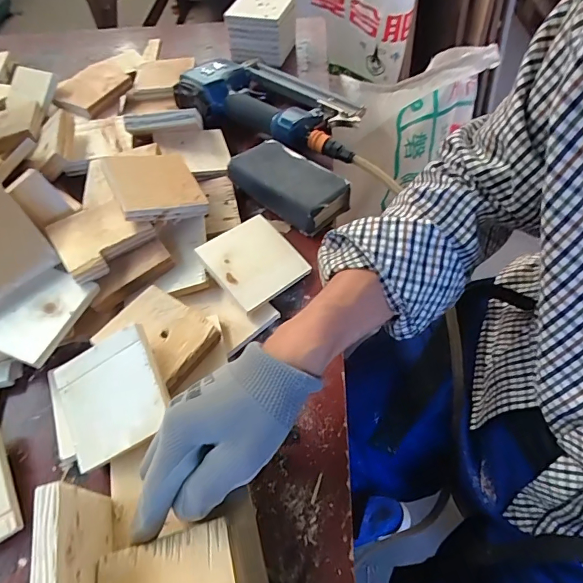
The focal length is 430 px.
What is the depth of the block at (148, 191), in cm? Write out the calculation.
Edge pixels: (101, 160), (207, 212)
True size ≈ 12.8 cm
Size in the image = √((207 − 101)² + (212 − 160)²) = 118 px
Distance = focal length × true size / size in the image = 430 × 12.8 / 118 = 46.6 cm
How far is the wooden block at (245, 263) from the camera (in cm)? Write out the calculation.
Edge pixels: (218, 284), (285, 238)
True size ≈ 8.6 cm
Size in the image = √((285 − 218)² + (284 − 238)²) = 81 px
Distance = focal length × true size / size in the image = 430 × 8.6 / 81 = 45.7 cm
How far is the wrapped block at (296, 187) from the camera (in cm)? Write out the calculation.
Edge pixels: (236, 154), (336, 218)
True size ≈ 14.3 cm
Size in the image = √((336 − 236)² + (218 − 154)²) = 119 px
Distance = focal length × true size / size in the image = 430 × 14.3 / 119 = 51.7 cm
